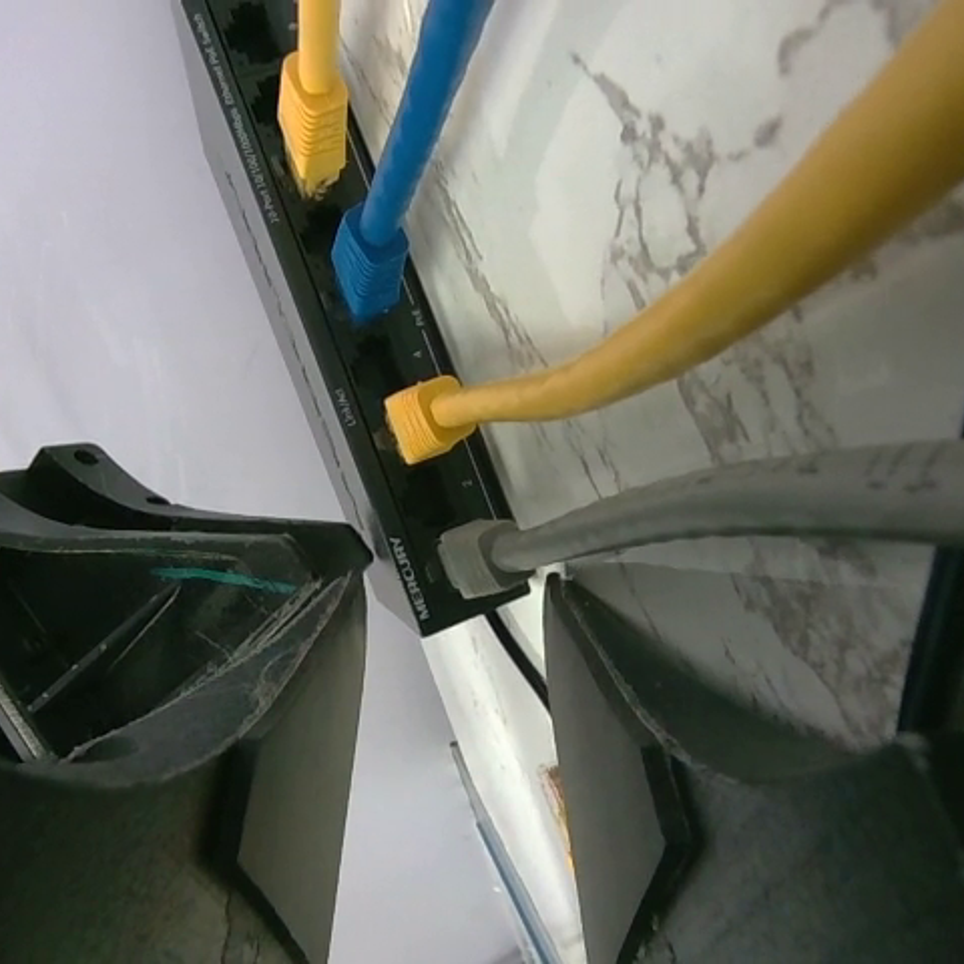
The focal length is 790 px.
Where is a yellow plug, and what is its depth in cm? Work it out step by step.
Pixel: (424, 440)
Edge pixels: (416, 384), (441, 452)
Span in pixels = sqrt((441 - 416)^2 + (452 - 384)^2) = 72 px
True span ≈ 1.3 cm
Distance from the camera = focal length * true span / span in pixels = 790 * 1.3 / 72 = 14.3 cm
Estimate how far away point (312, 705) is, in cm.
9.8
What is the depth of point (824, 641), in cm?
7.4
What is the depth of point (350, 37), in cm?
14.6
